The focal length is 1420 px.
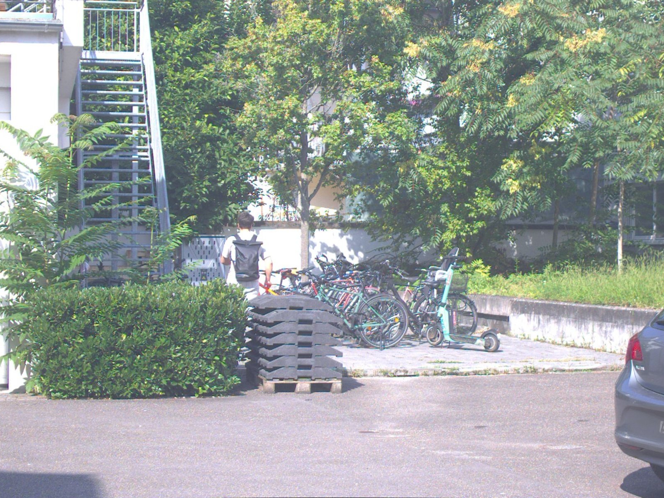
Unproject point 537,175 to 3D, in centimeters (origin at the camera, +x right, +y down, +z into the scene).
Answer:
(328, -116, 2273)

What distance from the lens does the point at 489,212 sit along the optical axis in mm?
24242

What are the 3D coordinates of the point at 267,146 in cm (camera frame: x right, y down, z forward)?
(-122, -195, 2719)

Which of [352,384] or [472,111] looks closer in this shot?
[352,384]

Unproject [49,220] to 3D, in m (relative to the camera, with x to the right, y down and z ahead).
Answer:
(-2.85, -0.28, 14.29)

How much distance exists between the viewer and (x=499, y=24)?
23.3 metres

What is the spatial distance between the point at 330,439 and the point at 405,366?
519 centimetres

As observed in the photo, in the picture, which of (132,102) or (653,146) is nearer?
(653,146)

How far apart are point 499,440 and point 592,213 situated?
1400 centimetres

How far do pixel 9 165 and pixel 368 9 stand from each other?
799cm

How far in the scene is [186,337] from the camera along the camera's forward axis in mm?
13706

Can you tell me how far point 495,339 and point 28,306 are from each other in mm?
6438

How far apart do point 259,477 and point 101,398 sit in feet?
15.5

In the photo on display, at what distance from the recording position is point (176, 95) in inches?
1055

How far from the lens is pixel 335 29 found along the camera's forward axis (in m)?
22.0

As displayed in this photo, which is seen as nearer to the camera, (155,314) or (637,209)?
(155,314)

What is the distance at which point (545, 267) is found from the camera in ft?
80.6

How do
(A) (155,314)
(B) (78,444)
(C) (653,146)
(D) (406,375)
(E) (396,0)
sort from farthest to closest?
(E) (396,0) > (C) (653,146) > (D) (406,375) > (A) (155,314) > (B) (78,444)

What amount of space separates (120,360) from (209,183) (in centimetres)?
1277

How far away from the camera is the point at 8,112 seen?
52.7 ft

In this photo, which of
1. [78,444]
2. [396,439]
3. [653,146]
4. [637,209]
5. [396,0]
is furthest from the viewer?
[637,209]

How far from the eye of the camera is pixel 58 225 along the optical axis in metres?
14.4

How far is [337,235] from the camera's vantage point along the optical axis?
2767cm
